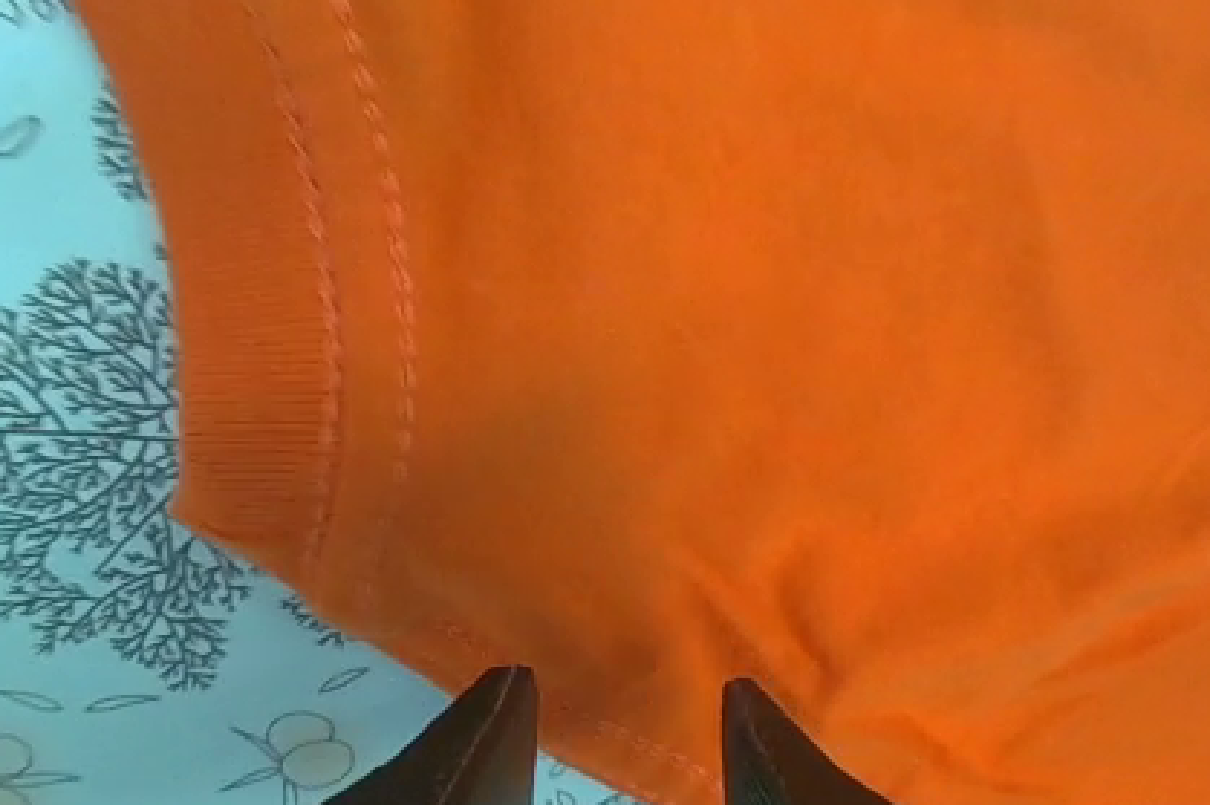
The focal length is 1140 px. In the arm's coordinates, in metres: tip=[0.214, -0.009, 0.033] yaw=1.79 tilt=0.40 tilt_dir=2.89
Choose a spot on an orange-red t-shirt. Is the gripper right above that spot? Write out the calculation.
Orange-red t-shirt: pixel (971, 301)
Where the gripper would land: (600, 630)
Gap right in the image ~ 0.049 m
Gap up in the image ~ 0.046 m
Image right, in the arm's axes = (cos(yaw), sin(yaw)) = (cos(1.79), sin(1.79)) = (-0.217, 0.976)
Image up, in the arm's axes = (-sin(yaw), cos(yaw)) = (-0.976, -0.217)
Move = gap right * image right + gap up * image up = 0.049 * (-0.217, 0.976) + 0.046 * (-0.976, -0.217) = (-0.056, 0.038) m
New position = tip + move = (0.214, -0.009) + (-0.056, 0.038) = (0.158, 0.029) m
Length of the move = sqrt((-0.056)**2 + 0.038**2) = 0.068 m
Lined up (within 0.02 m)? 0.068 >= 0.02, so no
